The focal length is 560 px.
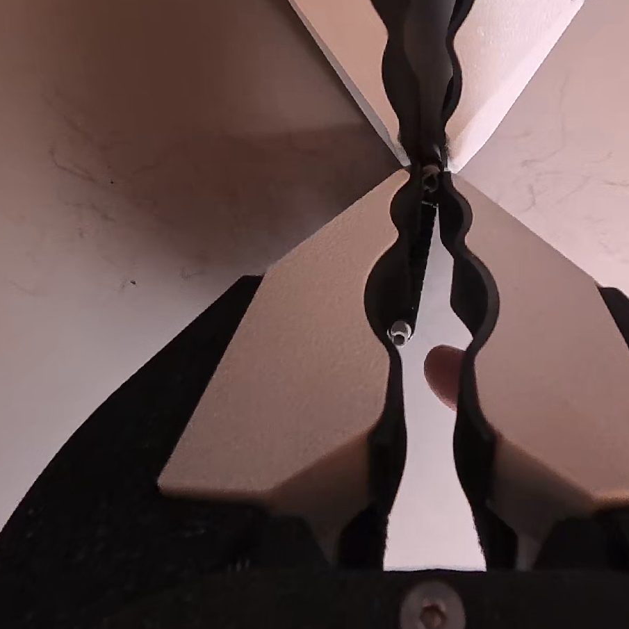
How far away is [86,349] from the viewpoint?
7.95 inches

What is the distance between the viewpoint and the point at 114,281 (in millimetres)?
192

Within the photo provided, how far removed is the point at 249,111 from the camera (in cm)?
16.5

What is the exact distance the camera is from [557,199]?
0.152 metres

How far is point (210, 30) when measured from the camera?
160mm
